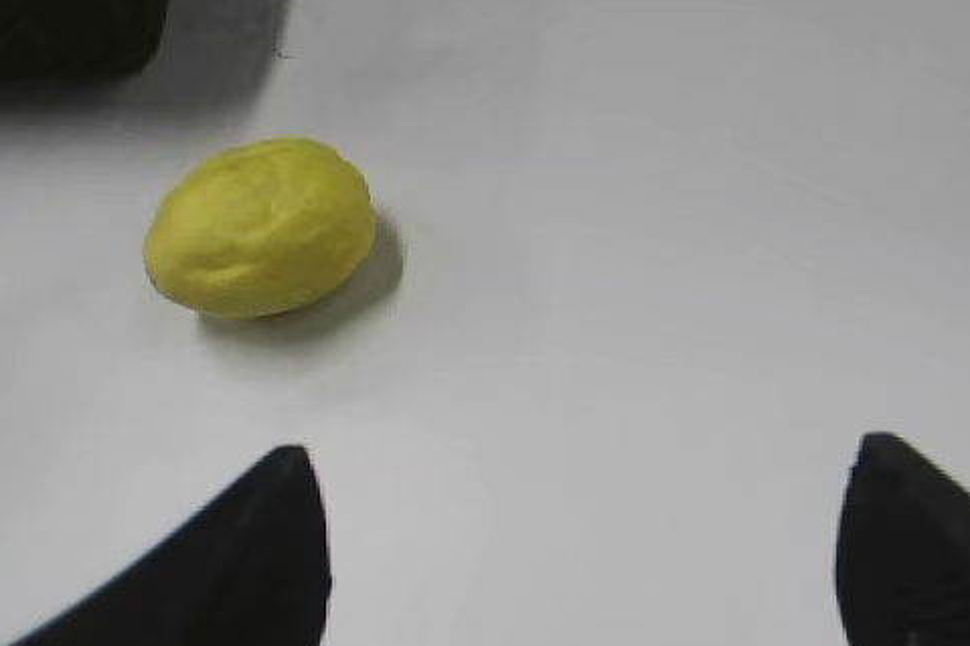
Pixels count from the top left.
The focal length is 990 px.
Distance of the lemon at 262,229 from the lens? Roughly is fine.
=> 340 mm.
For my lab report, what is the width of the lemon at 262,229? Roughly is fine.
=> 80 mm.
